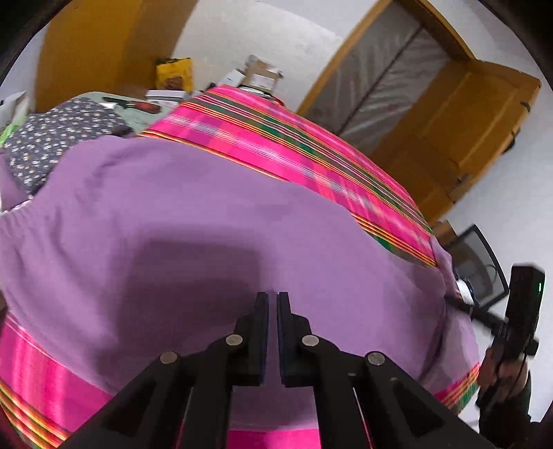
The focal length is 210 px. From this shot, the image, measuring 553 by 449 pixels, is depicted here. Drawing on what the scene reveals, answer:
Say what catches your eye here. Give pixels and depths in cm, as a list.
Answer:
- wide purple cloth garment (207, 214): 14.2 cm

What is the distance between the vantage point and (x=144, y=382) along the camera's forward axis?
0.164 feet

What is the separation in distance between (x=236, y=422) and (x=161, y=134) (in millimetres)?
277

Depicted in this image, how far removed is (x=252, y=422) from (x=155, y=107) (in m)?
0.677

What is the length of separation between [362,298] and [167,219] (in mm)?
167

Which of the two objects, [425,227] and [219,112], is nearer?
[219,112]

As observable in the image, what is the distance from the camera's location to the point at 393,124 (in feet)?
4.704

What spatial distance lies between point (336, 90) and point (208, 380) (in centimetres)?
179.4

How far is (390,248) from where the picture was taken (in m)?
0.292

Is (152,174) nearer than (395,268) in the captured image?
Yes

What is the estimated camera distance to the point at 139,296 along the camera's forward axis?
9.5 centimetres

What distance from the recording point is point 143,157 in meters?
0.133

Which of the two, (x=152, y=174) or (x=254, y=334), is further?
(x=152, y=174)

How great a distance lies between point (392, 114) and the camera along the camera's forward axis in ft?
4.480

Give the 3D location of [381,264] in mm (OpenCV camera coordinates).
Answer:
(115, 24, 208)

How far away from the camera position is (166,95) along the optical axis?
2.960ft

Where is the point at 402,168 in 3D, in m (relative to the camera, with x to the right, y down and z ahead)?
(0.904, -0.520, 1.237)

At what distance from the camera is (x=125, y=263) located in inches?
3.85
